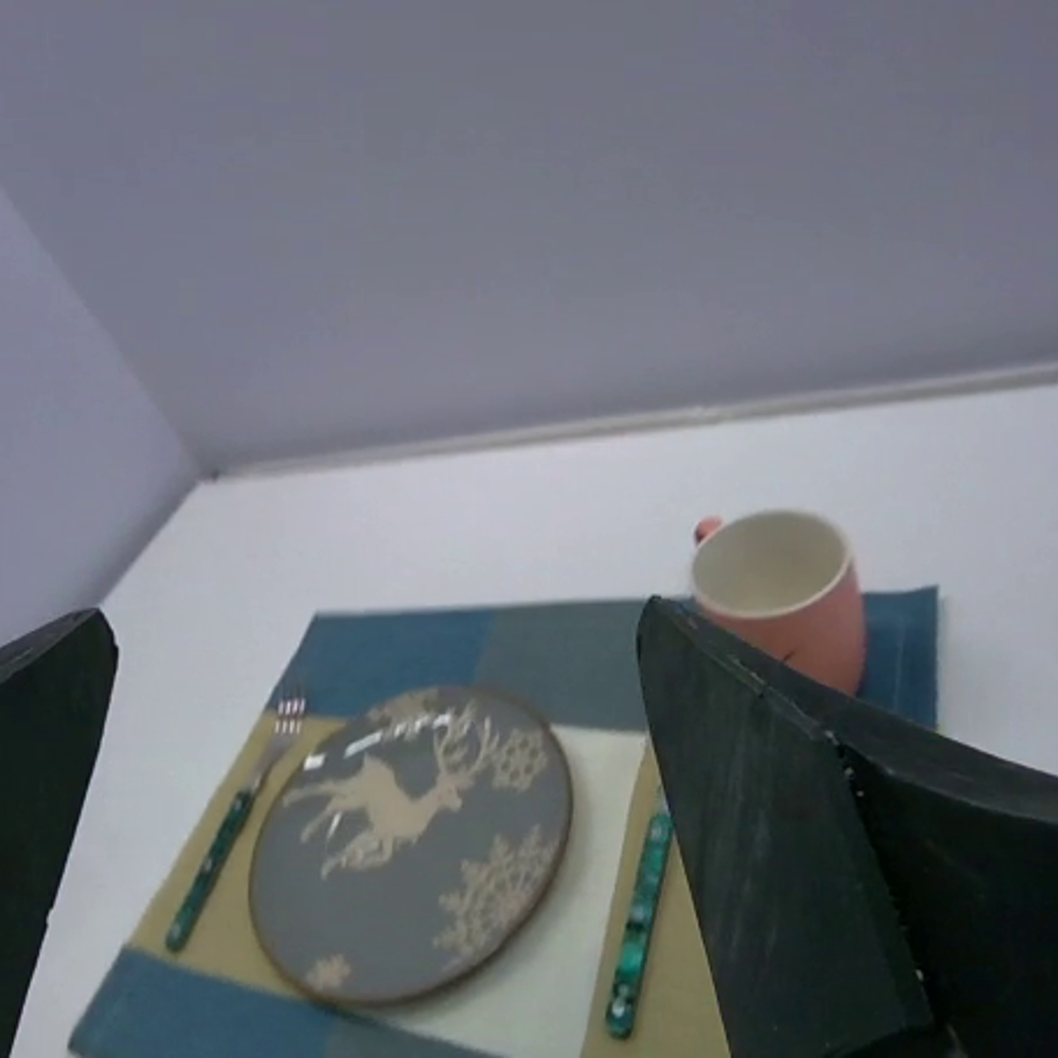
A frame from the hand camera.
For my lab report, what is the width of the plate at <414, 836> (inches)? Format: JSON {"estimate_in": 8.3}
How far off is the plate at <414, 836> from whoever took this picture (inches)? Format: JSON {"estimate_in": 22.0}
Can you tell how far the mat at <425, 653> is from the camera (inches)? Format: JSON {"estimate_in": 27.4}
